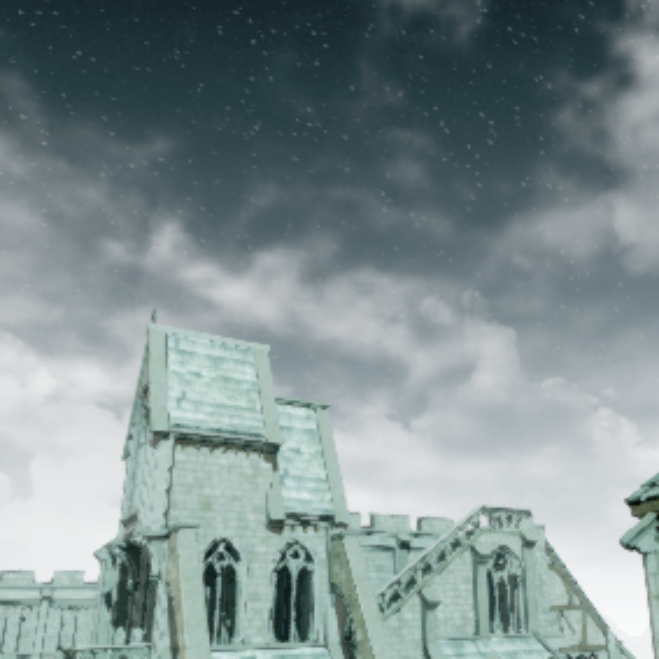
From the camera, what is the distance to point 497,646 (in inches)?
1390

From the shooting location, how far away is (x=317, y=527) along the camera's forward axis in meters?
33.9

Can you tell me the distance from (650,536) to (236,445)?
957 inches

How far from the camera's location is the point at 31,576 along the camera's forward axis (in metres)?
65.6

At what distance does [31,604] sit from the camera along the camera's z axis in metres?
61.6

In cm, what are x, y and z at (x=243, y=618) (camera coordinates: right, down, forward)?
(-324, 1191, 3116)

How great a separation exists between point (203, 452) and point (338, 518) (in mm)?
6530

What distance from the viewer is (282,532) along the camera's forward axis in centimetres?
3323

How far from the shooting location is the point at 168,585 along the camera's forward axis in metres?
30.0

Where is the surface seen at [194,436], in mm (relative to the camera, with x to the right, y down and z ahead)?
(-5289, 4657, 32963)

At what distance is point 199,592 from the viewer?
2812 centimetres

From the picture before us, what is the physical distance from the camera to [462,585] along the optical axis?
1437 inches

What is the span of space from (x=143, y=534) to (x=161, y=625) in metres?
3.53

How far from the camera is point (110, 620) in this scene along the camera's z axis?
3611 centimetres

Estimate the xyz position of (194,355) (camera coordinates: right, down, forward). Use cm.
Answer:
(-574, 135, 3615)

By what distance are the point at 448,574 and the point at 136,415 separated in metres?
16.6

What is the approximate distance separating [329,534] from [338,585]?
97.4 inches
